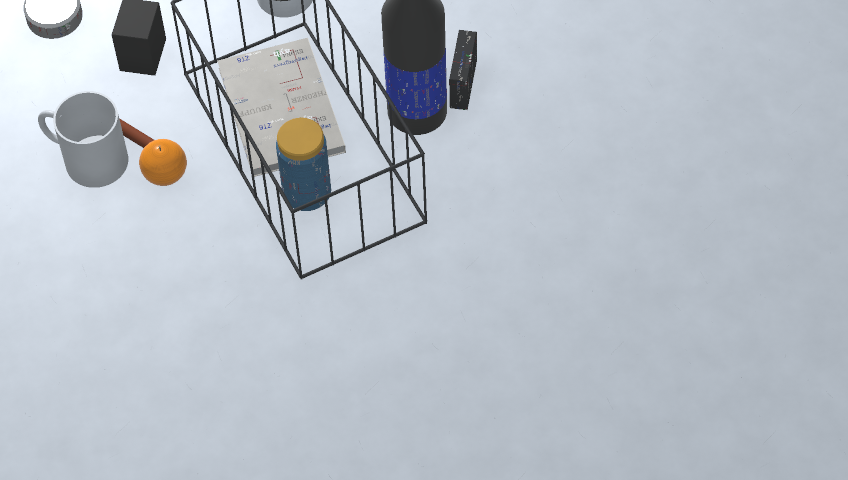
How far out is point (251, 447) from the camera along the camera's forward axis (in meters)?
3.04

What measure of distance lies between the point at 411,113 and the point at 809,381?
0.68 meters

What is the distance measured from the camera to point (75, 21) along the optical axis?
3.40 meters

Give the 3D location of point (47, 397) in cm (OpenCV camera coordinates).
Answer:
(-51.3, 21.5, 308.9)

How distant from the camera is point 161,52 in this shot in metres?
3.39

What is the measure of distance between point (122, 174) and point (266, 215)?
22.5 cm

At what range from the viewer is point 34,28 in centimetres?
339.8

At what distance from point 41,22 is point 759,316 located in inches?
45.21

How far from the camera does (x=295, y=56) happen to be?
336.0 cm

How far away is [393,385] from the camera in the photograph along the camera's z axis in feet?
10.13

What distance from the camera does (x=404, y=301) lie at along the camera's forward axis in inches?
124.25

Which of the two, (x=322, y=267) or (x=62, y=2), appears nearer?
(x=322, y=267)

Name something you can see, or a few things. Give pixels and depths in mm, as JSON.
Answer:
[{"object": "mug", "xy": [88, 138], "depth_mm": 3309}]

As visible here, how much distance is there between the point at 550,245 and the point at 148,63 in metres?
0.66

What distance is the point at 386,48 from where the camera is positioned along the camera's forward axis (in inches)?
124.53

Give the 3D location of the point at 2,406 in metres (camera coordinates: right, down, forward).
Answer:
(-0.573, 0.226, 3.083)
